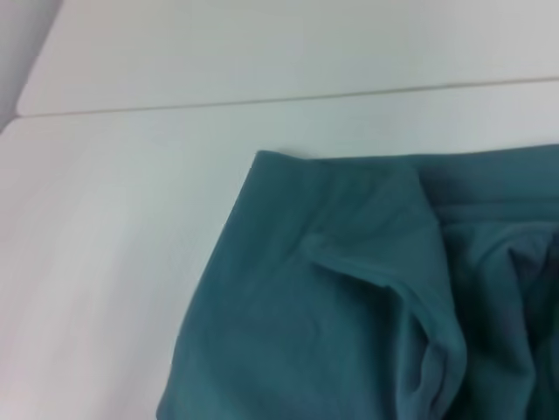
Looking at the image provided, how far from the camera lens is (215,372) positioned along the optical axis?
0.377 meters

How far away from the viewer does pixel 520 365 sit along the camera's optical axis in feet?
0.901

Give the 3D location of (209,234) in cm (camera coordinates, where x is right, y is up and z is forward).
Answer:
(-6.2, -1.9, 43.9)

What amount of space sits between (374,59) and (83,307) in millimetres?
334

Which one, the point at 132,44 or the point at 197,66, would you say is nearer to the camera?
the point at 197,66

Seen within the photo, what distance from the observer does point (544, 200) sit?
0.310 metres

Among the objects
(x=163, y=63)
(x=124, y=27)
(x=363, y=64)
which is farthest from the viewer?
(x=124, y=27)

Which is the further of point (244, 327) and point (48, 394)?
point (48, 394)

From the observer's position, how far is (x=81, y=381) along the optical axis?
449 mm

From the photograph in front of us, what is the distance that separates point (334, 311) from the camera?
1.130ft

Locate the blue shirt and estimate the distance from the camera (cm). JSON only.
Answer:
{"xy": [350, 305], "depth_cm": 33.9}

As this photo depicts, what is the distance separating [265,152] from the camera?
44.3 cm

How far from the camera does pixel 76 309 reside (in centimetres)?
49.0

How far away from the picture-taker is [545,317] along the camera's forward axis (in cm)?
28.1

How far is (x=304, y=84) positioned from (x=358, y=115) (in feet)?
0.225

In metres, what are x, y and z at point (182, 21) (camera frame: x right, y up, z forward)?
(-0.112, 0.210, 0.589)

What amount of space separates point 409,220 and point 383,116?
0.297 ft

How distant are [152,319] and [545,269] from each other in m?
0.294
